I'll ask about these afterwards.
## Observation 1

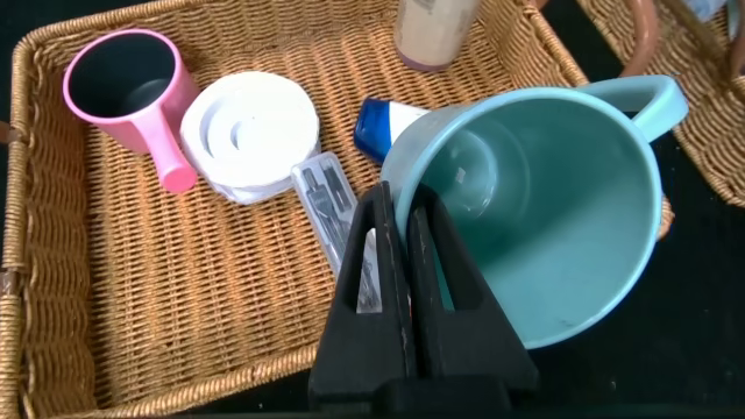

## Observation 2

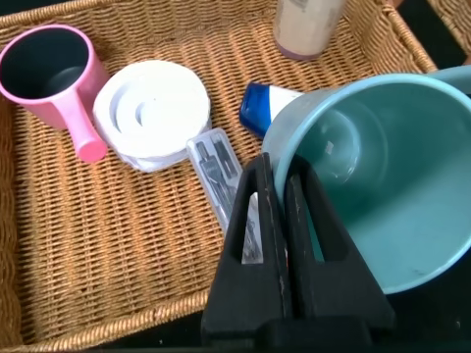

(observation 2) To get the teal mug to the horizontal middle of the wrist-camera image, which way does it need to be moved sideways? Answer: Left
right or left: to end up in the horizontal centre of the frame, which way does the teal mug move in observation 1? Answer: Left
